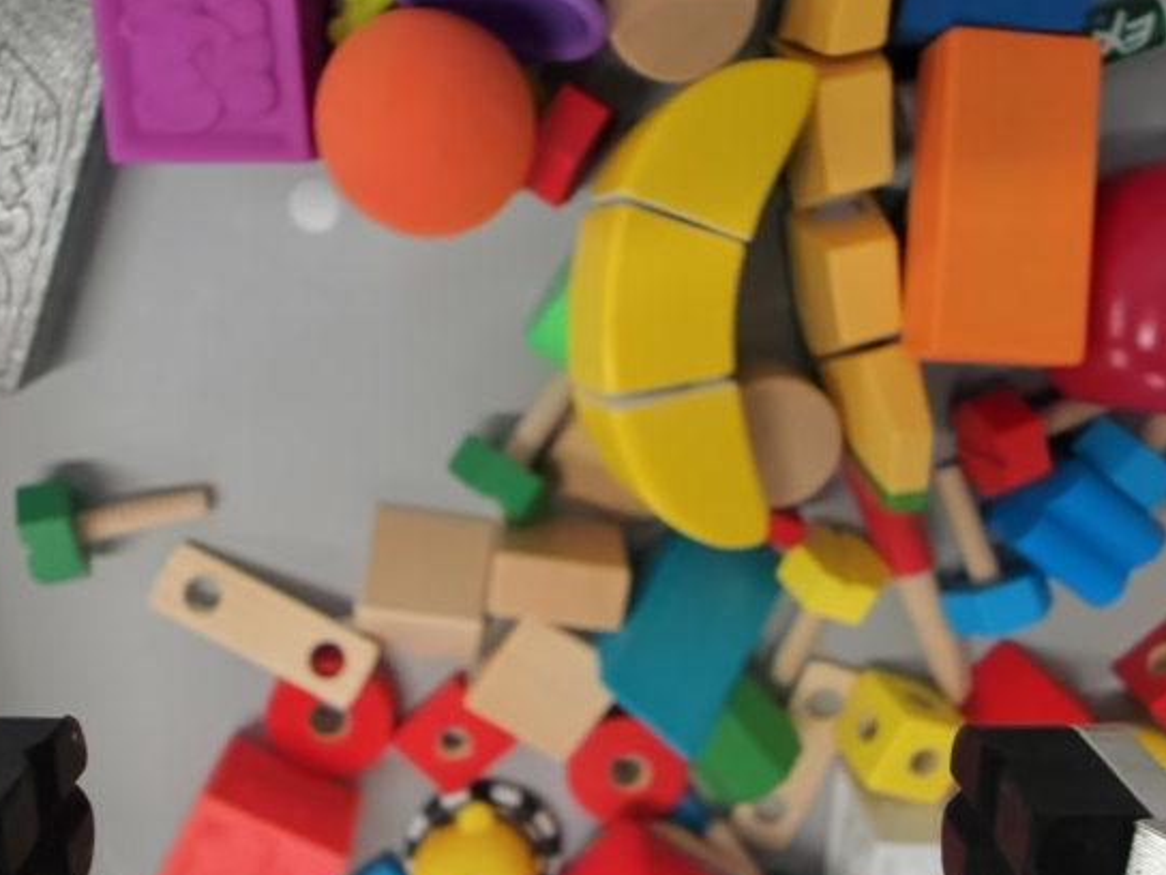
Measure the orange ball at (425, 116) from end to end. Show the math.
Real span ≈ 5.6 cm
Endpoints: (425, 9), (425, 234)
Apparent span = 234 - 9 = 225 px
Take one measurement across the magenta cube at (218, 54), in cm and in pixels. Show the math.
Real span ≈ 5.6 cm
Endpoints: (99, 54), (322, 54)
Apparent span = 322 - 99 = 223 px
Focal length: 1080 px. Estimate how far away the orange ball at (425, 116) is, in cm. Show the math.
Distance = focal length × real span / apparent span = 1080 × 5.6 / 225 = 26.9 cm
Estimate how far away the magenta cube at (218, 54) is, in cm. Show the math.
Distance = focal length × real span / apparent span = 1080 × 5.6 / 223 = 27.1 cm
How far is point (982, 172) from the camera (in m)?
0.300
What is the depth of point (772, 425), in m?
0.329
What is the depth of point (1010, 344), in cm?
30.6
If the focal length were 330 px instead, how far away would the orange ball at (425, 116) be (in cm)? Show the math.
Distance = focal length × real span / apparent span = 330 × 5.6 / 225 = 8.2 cm
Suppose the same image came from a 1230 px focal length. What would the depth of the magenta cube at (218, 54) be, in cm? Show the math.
Distance = focal length × real span / apparent span = 1230 × 5.6 / 223 = 30.9 cm
